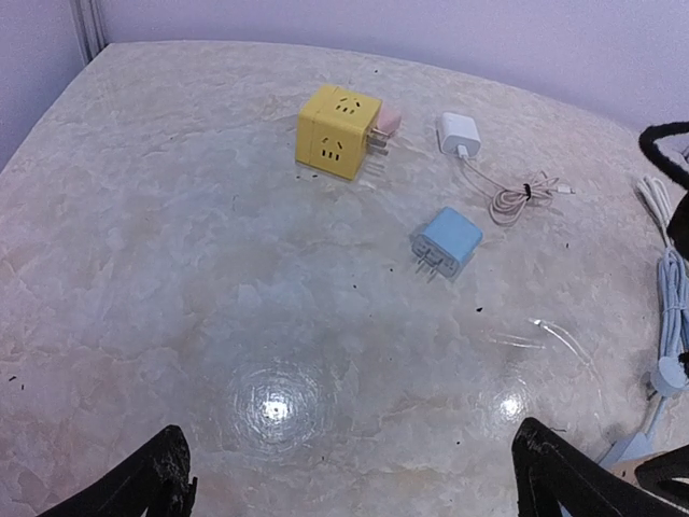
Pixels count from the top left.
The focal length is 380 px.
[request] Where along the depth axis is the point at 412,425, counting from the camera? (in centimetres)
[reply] approx. 23.3 cm
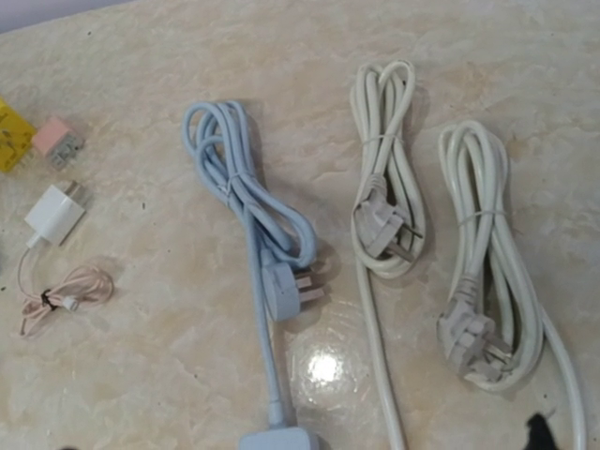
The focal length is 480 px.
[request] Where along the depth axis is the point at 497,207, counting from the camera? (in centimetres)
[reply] approx. 27.8 cm
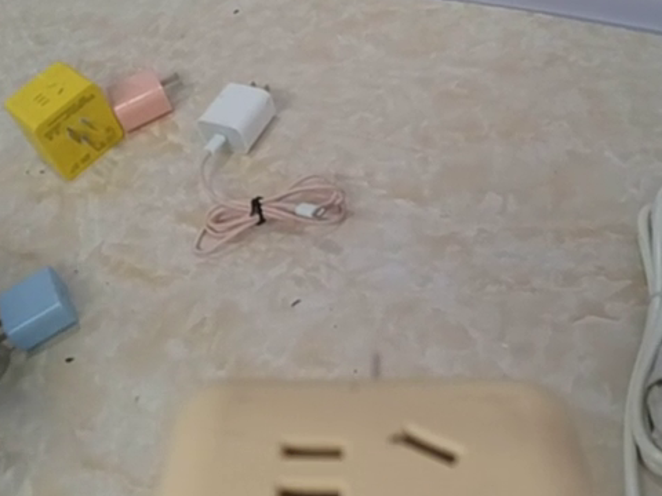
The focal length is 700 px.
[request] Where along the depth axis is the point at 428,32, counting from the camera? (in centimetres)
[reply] approx. 55.6 cm
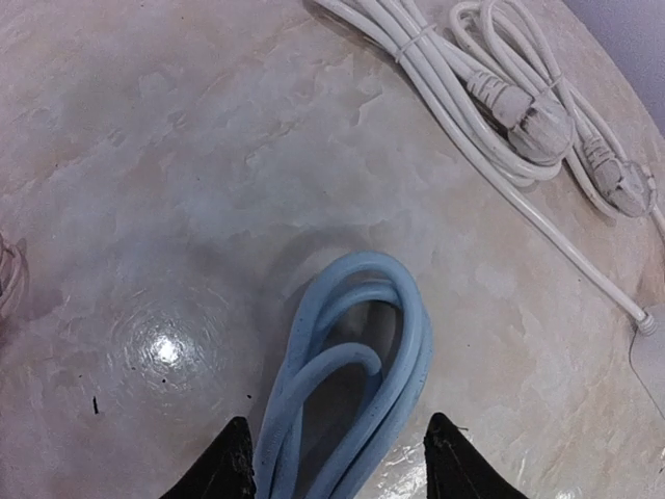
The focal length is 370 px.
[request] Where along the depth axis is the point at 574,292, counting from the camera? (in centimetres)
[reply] approx. 17.4 cm
